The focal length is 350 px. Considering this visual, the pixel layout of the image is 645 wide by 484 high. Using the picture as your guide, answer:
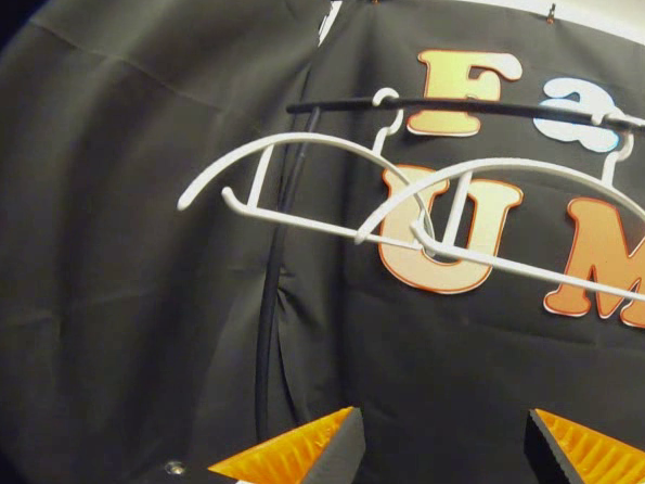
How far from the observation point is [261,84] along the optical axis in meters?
0.838

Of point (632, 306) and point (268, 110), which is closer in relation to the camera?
point (632, 306)

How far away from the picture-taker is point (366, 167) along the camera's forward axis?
90.6cm

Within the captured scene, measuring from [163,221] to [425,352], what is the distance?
0.703 metres

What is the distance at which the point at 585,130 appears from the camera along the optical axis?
0.617m

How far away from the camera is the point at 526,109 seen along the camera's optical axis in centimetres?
28.3

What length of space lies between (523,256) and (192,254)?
0.759 metres

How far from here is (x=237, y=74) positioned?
74.1cm

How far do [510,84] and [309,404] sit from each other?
118.9 centimetres

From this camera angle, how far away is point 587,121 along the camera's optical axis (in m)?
0.241

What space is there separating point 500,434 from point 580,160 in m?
0.831

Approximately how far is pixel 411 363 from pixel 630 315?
0.587 metres

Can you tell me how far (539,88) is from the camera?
701 mm

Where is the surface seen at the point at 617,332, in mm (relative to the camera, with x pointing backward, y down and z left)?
(-579, 254, -686)

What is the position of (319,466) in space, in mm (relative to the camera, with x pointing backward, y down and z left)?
(-108, 95, 10)

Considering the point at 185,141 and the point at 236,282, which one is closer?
the point at 185,141

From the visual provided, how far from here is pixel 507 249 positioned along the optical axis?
0.718 meters

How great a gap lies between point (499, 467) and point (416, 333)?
51.5cm

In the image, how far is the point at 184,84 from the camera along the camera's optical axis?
59.5 cm

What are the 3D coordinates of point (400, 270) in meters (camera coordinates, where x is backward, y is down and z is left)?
(-0.828, 0.080, -0.189)
